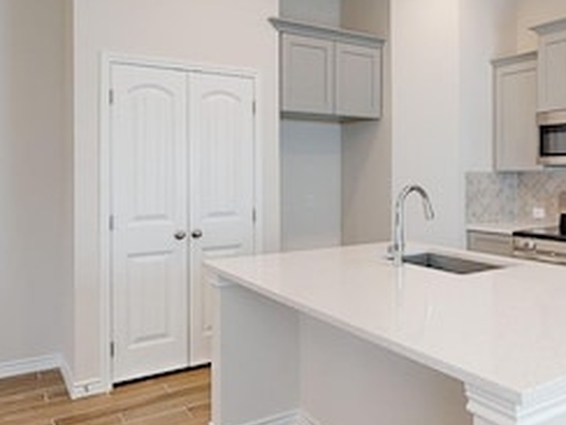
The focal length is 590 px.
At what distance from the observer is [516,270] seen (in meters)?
2.38

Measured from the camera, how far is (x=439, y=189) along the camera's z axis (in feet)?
15.1

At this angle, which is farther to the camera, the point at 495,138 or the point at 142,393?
the point at 495,138

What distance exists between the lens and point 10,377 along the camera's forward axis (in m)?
4.37

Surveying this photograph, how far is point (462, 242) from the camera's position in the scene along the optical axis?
4.68 metres

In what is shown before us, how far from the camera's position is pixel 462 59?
4.56 m

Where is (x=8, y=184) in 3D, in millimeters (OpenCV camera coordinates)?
(-1680, -206, 4367)

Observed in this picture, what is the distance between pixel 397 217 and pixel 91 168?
2079 mm

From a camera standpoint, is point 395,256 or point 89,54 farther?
point 89,54

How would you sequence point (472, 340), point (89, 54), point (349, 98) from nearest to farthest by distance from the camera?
point (472, 340)
point (89, 54)
point (349, 98)

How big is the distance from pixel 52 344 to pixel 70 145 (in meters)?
1.42

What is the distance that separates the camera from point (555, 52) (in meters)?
3.94

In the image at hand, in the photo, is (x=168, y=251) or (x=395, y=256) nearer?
(x=395, y=256)

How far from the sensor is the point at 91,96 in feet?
12.7

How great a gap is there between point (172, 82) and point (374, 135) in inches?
66.1

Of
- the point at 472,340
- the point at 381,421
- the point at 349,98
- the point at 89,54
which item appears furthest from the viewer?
the point at 349,98

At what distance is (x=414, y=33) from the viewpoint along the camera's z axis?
4629mm

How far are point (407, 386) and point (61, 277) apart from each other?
2854 millimetres

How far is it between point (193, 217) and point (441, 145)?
1966 millimetres

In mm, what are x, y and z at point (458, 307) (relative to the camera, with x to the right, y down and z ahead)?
(566, 302, 1835)

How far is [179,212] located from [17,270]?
1.11m

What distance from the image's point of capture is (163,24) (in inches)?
158

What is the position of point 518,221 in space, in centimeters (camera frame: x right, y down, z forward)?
(204, 9, 480)
